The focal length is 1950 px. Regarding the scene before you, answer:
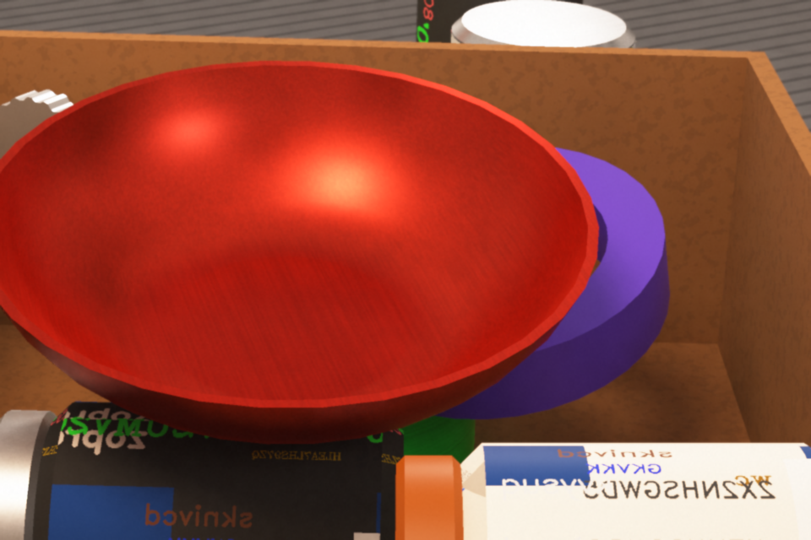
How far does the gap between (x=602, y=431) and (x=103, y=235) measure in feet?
0.678

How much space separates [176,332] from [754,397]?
8.89 inches

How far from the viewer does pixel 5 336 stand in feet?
2.458

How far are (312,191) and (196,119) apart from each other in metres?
0.043

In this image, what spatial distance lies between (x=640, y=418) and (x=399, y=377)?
178 mm

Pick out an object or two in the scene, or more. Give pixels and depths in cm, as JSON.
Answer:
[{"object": "bowl", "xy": [289, 247], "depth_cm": 59.9}]

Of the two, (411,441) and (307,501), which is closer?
(307,501)

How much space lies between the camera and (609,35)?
770 millimetres

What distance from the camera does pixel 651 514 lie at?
42.6 centimetres

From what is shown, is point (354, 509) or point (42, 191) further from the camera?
point (42, 191)

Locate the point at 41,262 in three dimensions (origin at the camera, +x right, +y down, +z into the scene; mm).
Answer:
(-104, -2, 556)

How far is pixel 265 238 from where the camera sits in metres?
0.602

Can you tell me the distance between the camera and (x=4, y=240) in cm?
54.4

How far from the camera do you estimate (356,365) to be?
553mm

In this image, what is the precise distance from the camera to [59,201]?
1.887ft

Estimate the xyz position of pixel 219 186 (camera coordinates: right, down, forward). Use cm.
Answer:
(-5.8, -2.6, 60.7)

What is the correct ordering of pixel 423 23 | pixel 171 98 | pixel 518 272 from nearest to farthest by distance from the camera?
pixel 518 272 < pixel 171 98 < pixel 423 23

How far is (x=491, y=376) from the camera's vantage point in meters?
0.497
